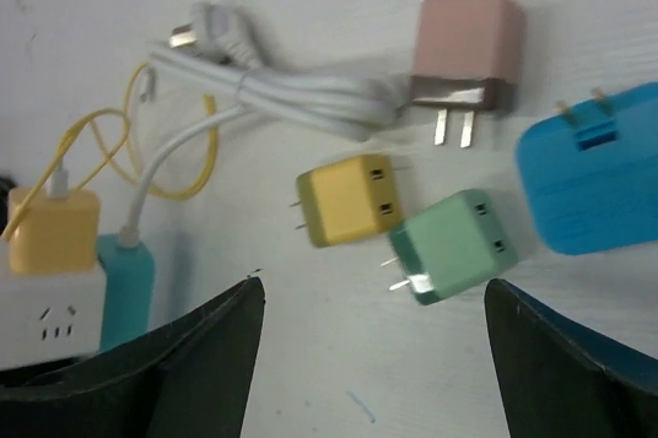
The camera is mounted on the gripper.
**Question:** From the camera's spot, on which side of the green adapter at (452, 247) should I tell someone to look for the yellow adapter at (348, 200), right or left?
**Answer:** Left.

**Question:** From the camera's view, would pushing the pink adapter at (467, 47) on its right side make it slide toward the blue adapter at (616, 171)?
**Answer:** No.

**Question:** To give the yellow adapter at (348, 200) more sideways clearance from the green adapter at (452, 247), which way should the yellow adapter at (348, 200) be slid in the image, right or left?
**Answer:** Left.

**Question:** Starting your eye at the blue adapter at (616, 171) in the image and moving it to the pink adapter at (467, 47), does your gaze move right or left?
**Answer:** Left.

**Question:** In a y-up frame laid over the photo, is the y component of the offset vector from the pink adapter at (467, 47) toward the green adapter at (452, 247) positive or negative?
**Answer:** Negative.

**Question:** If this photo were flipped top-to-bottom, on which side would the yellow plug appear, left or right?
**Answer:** Left.

